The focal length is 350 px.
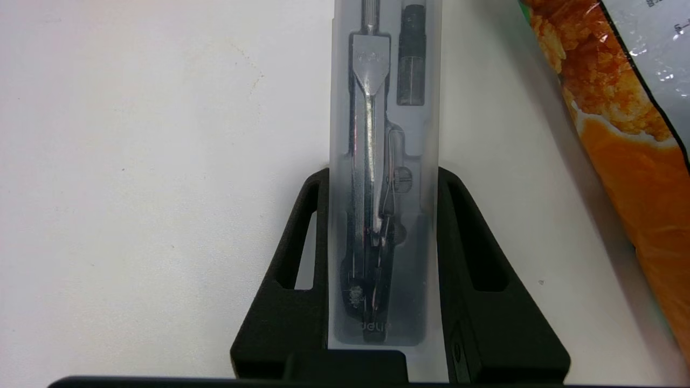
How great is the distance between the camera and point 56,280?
0.133 m

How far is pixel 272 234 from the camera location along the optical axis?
13.0cm

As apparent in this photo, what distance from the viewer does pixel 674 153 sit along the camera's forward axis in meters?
0.090

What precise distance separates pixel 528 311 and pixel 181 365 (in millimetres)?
122

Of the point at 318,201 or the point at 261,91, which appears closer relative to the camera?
the point at 318,201

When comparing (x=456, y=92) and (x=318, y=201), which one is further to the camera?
(x=456, y=92)

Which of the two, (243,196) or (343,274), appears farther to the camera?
(243,196)

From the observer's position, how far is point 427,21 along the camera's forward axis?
110 millimetres

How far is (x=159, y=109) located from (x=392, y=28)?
0.299 ft

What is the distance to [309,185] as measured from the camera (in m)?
0.112

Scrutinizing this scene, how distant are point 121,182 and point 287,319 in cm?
10.0

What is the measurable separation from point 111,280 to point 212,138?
0.217ft

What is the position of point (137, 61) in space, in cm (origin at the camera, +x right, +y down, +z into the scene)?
(-8.1, -5.2, 13.3)

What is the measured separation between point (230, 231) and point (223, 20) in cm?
8.1

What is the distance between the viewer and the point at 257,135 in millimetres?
131

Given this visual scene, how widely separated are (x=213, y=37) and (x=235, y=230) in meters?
0.074

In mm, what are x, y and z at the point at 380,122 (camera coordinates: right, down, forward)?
(10, -23, 109)

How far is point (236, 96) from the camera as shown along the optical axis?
0.131 metres

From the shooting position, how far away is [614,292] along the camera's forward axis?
4.87 inches

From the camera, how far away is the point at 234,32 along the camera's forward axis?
0.132 m

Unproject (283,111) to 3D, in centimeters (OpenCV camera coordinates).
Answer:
(-2.4, -3.2, 13.0)
